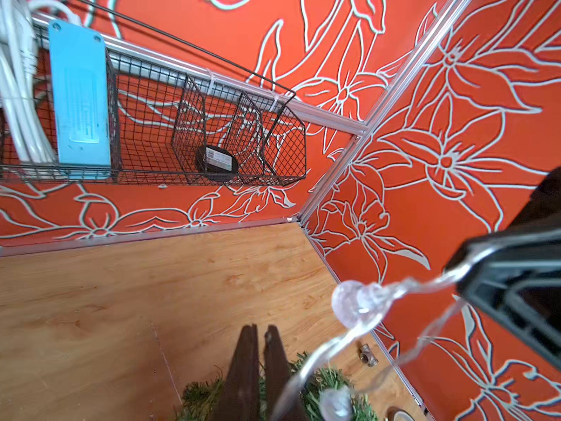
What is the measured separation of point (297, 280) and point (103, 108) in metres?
0.626

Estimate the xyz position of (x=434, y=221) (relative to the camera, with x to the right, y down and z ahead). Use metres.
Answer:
(0.421, 0.026, 0.683)

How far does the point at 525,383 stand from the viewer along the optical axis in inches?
22.90

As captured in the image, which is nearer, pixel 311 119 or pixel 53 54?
pixel 53 54

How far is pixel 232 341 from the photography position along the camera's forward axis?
519 mm

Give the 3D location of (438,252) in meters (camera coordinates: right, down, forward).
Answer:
(0.428, 0.105, 0.683)

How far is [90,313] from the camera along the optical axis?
16.43 inches

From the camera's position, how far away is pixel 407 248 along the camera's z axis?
29.01 inches

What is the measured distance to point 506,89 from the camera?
56.7 centimetres

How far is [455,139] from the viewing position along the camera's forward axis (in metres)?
0.637

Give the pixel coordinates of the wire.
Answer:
(356,302)

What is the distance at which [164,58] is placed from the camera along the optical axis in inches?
13.44

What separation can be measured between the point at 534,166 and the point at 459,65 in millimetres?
283

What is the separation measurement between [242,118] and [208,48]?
0.151 meters

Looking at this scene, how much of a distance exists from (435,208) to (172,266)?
0.709 metres

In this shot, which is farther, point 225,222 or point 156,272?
point 225,222

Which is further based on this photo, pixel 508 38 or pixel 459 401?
pixel 459 401

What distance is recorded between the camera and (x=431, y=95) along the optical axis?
67.0 centimetres
